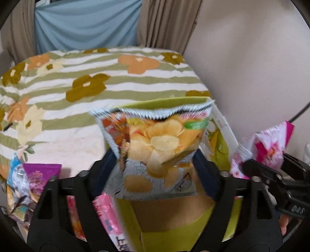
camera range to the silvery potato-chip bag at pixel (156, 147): 8.7 centimetres.
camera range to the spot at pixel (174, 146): 8.6 centimetres.
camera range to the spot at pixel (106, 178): 7.4 centimetres.
